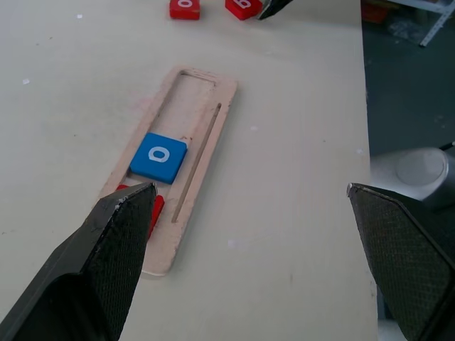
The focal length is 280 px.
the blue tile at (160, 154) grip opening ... 3 centimetres
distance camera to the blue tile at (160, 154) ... 19 centimetres
